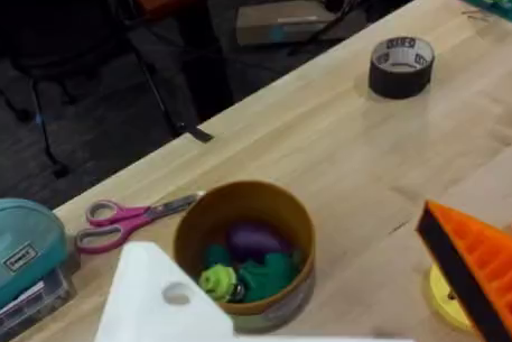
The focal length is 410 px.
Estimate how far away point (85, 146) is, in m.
2.223
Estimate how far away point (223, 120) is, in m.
0.650
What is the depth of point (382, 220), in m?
0.489
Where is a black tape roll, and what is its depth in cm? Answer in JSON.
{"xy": [403, 55], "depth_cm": 59.9}
